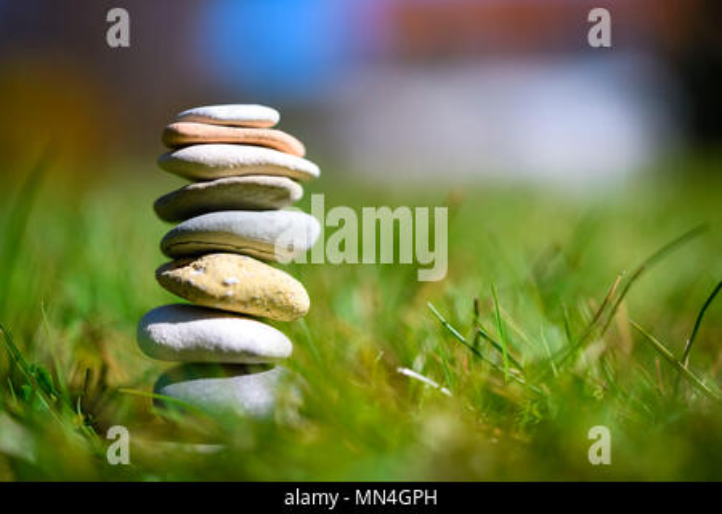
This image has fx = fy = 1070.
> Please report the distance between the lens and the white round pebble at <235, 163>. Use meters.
0.367 meters
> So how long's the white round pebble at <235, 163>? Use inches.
2.2 inches
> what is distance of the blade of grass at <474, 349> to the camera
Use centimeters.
35.4 centimeters
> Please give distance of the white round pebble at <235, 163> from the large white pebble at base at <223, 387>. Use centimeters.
7.7 centimeters
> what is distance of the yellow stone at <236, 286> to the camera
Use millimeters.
363 millimeters
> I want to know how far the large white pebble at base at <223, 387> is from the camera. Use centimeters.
35.9 centimeters
